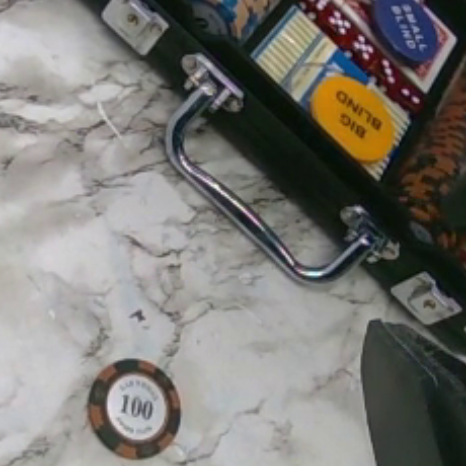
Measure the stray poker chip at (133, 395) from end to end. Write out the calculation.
Actual size ≈ 3.9 cm
Endpoints: (133, 359), (133, 458)
Size in the image = 458 - 359 = 99 px
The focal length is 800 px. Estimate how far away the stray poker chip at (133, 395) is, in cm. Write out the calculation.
Depth = focal length × actual size / size in the image = 800 × 3.9 / 99 = 31.5 cm
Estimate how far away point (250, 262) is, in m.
0.379
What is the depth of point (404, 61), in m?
0.452
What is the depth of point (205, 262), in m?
0.365
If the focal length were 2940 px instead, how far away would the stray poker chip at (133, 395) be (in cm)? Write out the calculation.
Depth = focal length × actual size / size in the image = 2940 × 3.9 / 99 = 115.8 cm
